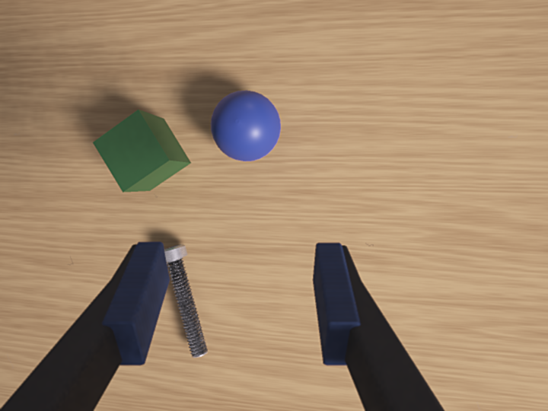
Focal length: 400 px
**does the camera sit more than 10 centimeters from the ball located at <245, 125>
(A) Yes
(B) No**
(A) Yes

**How far from the camera would you say the bolt located at <186, 300> is?
(A) 12.8 centimeters
(B) 26.9 centimeters**
(B) 26.9 centimeters

**Camera-to-cube located at <141, 152> range?
(A) 15.3 centimeters
(B) 24.3 centimeters
(C) 9.7 centimeters
(D) 6.1 centimeters**
(B) 24.3 centimeters

**Estimate the camera's range to the spot at pixel <304, 278>.
(A) 73.1 centimeters
(B) 26.9 centimeters
(C) 44.3 centimeters**
(B) 26.9 centimeters

**From where this photo was taken, how far away is the spot at pixel <511, 348>?
(A) 16.6 centimeters
(B) 7.3 centimeters
(C) 11.0 centimeters
(D) 25.1 centimeters**
(D) 25.1 centimeters

**Tell me how far into the scene the spot at pixel <103, 150> sits, measured from the camera.
(A) 45.3 centimeters
(B) 24.7 centimeters
(C) 83.2 centimeters
(D) 13.5 centimeters**
(B) 24.7 centimeters

**How far does the spot at pixel <524, 173> lie from the point of view of this shot?
(A) 24.4 centimeters
(B) 6.2 centimeters
(C) 12.2 centimeters**
(A) 24.4 centimeters

